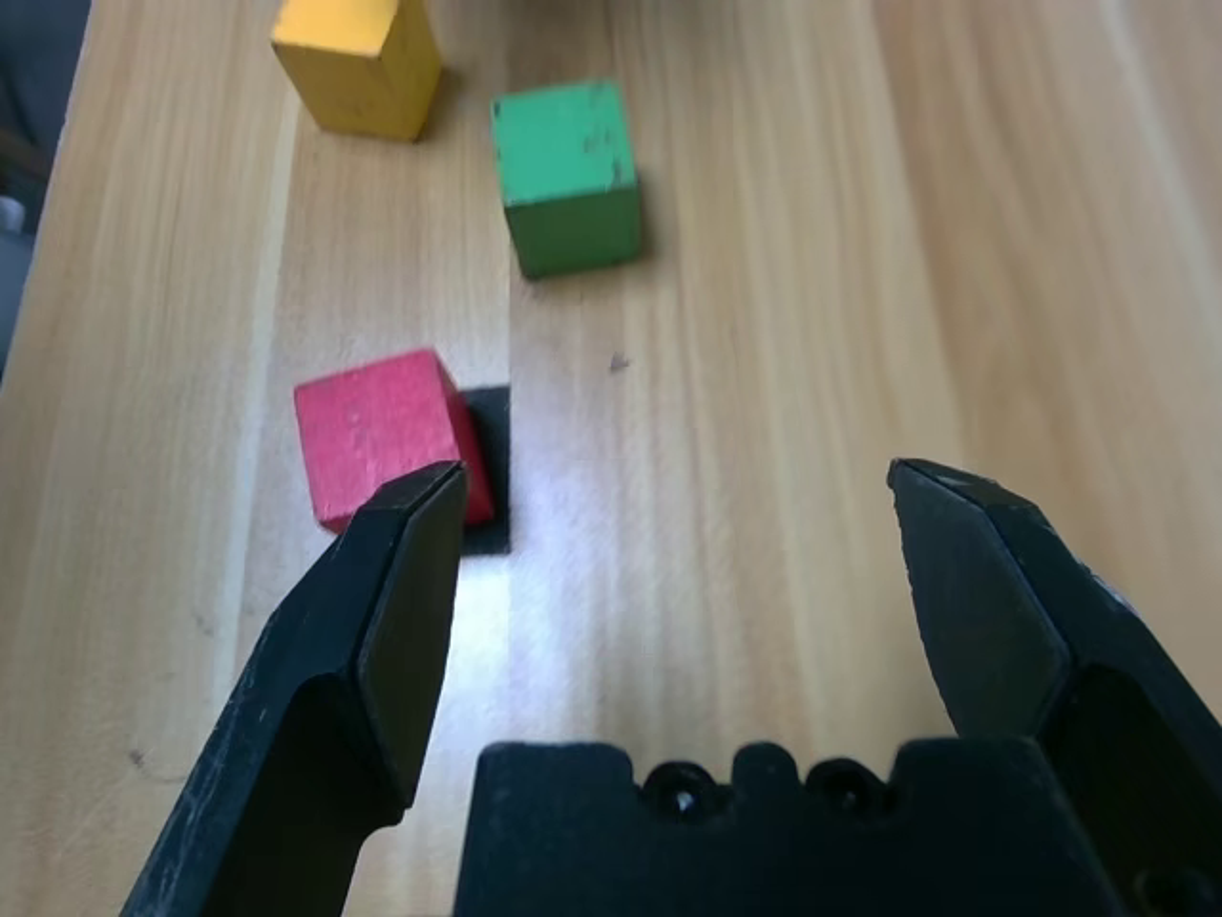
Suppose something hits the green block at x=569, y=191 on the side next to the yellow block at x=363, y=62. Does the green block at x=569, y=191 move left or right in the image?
Right
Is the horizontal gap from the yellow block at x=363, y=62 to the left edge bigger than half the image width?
No
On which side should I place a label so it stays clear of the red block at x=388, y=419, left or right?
Right
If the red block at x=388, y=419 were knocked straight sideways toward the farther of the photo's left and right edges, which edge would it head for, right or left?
Right
